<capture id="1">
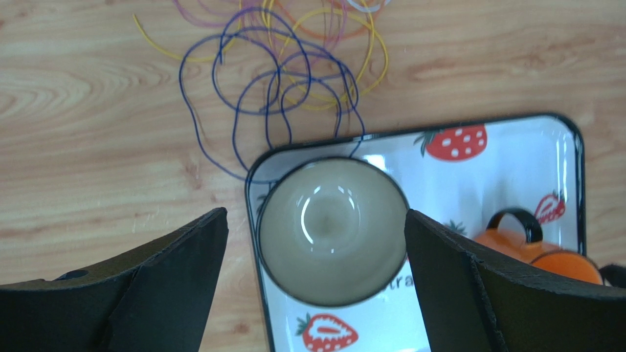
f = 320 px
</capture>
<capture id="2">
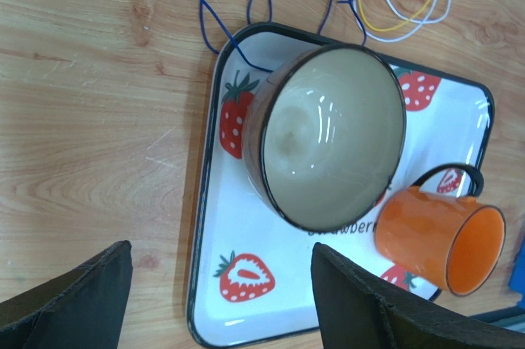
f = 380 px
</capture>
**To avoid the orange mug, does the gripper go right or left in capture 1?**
left

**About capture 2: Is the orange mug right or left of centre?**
right

